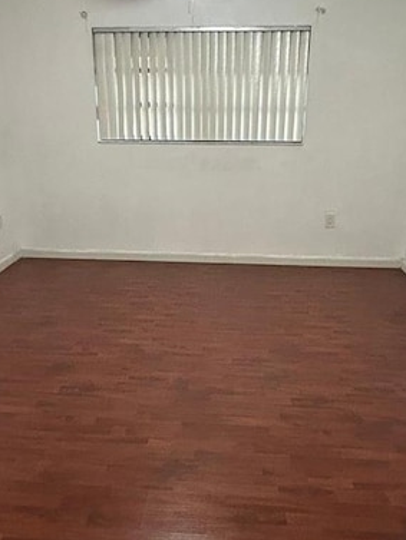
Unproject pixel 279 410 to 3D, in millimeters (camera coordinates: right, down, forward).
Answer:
(379, 706, 2379)

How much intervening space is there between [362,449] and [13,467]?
4.97ft

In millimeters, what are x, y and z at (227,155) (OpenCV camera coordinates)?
(219, -1049, 4331)

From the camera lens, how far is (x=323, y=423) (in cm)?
229

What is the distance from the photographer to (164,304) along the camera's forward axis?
366cm

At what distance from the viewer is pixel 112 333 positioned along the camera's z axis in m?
3.18

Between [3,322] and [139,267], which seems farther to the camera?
[139,267]

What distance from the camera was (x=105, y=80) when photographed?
4.22 metres

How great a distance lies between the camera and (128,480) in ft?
6.28

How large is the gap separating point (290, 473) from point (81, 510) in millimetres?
847

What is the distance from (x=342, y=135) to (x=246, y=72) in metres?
1.01

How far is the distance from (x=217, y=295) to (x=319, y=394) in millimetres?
1477

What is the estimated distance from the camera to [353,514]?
5.83ft

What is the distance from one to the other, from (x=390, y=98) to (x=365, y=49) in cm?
46

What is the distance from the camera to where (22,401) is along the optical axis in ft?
7.95

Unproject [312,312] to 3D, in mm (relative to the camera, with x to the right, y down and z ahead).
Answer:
(808, 323, 3538)

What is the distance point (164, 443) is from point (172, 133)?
299cm

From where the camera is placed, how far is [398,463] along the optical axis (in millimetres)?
2041

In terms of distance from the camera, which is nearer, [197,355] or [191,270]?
[197,355]

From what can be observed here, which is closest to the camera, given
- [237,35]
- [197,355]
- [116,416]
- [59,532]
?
[59,532]

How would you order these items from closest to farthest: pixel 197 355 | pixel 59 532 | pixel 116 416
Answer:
pixel 59 532, pixel 116 416, pixel 197 355

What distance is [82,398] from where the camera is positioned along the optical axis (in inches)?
96.4
